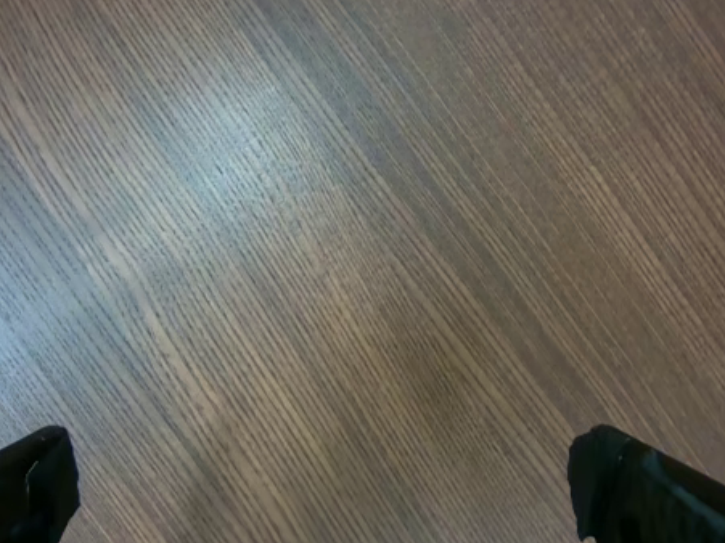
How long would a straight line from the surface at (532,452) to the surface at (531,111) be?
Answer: About 13.7 cm
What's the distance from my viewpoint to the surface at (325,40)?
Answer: About 20.5 cm
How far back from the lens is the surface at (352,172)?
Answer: About 20.6 cm
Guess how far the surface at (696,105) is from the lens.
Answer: About 22.1 cm
